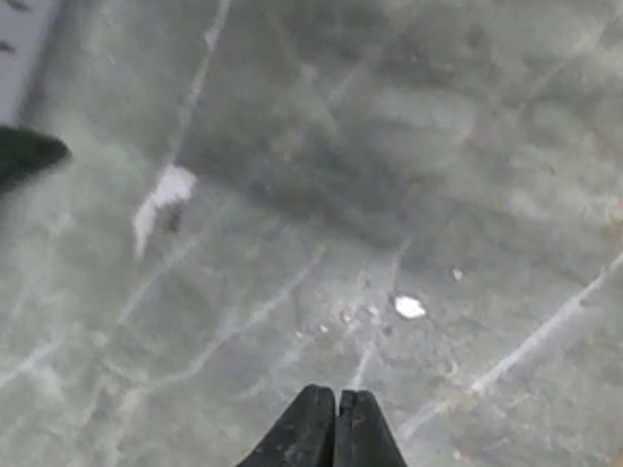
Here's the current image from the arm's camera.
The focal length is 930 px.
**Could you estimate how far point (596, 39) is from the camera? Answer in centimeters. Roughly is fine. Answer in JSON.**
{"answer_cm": 20}

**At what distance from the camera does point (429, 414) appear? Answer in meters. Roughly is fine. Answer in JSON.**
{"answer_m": 0.23}

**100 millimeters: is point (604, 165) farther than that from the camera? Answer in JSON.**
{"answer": true}

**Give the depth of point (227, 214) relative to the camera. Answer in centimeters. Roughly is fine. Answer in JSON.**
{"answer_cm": 26}

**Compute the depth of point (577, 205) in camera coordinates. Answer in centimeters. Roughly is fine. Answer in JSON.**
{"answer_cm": 20}

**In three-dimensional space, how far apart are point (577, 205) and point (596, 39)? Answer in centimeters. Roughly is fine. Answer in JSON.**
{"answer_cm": 4}

